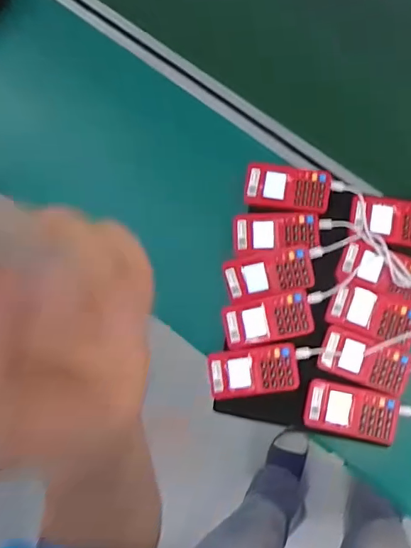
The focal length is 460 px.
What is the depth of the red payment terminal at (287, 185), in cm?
68.1
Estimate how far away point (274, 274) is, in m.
0.642
